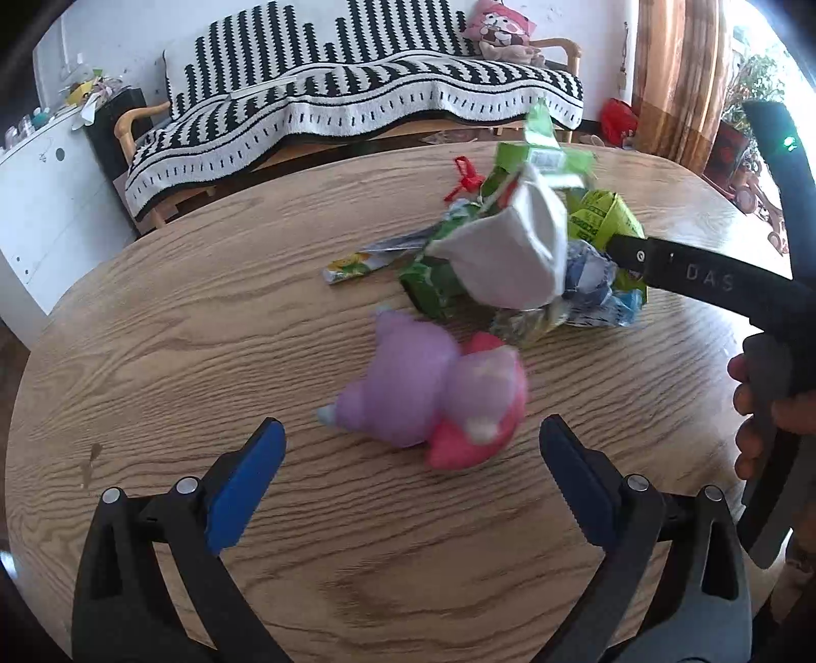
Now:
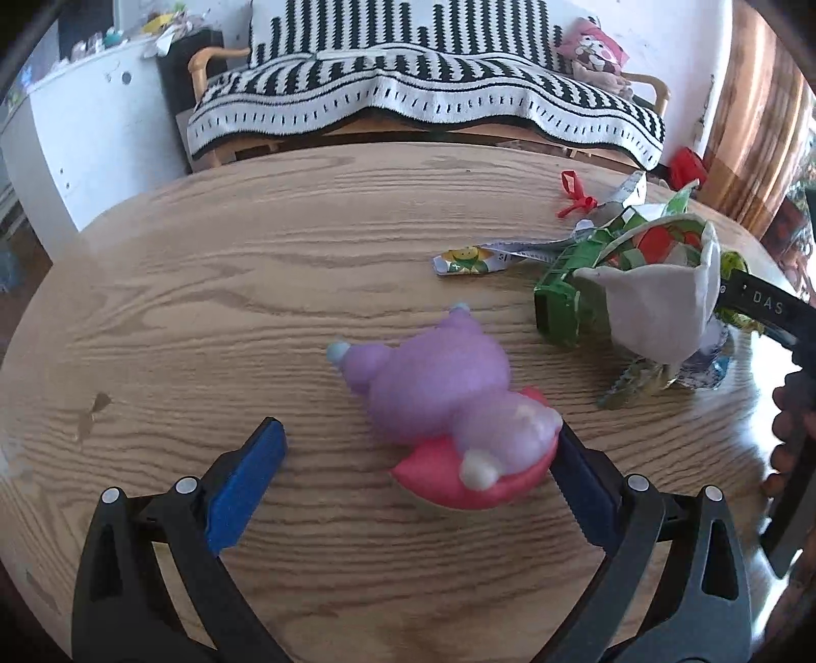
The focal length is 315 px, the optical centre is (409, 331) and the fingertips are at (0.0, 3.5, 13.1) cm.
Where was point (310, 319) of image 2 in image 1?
[234, 345]
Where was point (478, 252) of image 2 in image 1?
[357, 256]
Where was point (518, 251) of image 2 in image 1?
[394, 245]
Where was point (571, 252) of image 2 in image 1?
[435, 234]
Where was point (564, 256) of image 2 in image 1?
[430, 239]
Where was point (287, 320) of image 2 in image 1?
[218, 350]
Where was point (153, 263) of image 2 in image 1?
[115, 329]
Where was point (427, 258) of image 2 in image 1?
[320, 273]
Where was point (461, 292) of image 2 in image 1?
[353, 293]
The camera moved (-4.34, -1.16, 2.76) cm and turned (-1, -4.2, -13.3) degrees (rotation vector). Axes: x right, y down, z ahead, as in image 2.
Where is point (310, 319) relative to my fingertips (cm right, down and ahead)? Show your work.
Match in image 1: (234, 345)
Lens distortion: too large to triangulate
Estimated depth ≈ 15.0 cm
Right of the camera ≈ -4.9 cm
Down from the camera ≈ -0.6 cm
Offset = (right, down, depth) - fingertips = (-4.9, -0.6, 15.0) - (0.0, 3.5, 13.1) = (-4.9, -4.1, 1.9) cm
Between the fingers? no
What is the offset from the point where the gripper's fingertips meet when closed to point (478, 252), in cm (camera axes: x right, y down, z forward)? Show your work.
Match in image 1: (357, 256)
Lens distortion: small
Corrected for the turn = (357, 256) rotated by (1, 4.2, 13.3) degrees = (399, 243)
Shift in x = 399 - 478 = -79 px
Pixels from centre = 399 - 409 = -10 px
Depth = (focal length × move right - pixels from centre × move ahead) / shift = (315 × (-4.34) - (-10) × 2.76) / (-79) = (-1367.1 - (-27.6)) / (-79) = -1339.5 / (-79) = 17.0 cm
Right of the camera ≈ 3.9 cm
Down from the camera ≈ -4.5 cm
Offset = (right, down, depth) - fingertips = (3.9, -4.5, 17.0) - (0.0, 3.5, 13.1) = (3.9, -8.0, 3.9) cm
Between the fingers? no
